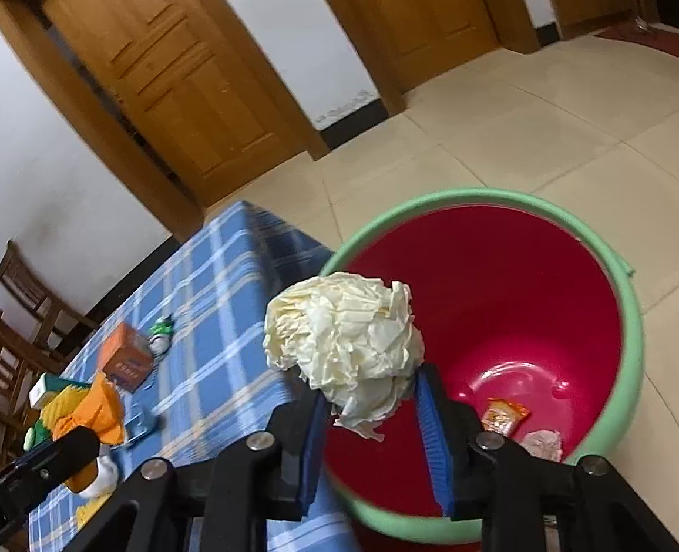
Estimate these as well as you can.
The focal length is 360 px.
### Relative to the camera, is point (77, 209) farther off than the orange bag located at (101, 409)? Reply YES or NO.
YES

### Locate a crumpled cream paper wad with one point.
(345, 339)

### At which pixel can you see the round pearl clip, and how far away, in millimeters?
not in this picture

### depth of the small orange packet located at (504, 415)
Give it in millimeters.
353 millimetres

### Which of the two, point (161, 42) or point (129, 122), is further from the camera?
point (129, 122)

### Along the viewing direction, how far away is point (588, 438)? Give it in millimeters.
118 millimetres

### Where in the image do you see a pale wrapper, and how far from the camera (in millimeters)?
(542, 444), 301 millimetres

